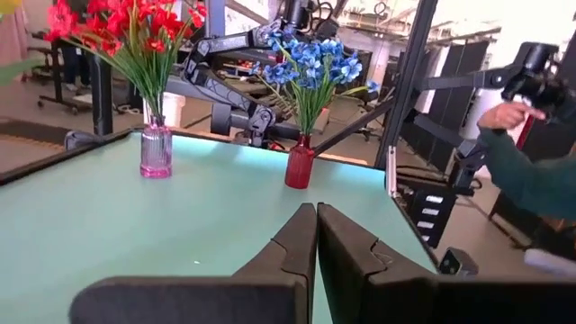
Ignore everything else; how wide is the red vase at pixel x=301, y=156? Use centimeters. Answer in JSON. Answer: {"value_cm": 5.6}
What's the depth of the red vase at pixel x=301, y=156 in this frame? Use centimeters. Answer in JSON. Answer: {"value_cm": 66.2}
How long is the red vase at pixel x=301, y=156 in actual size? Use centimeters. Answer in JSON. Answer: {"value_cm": 12.5}
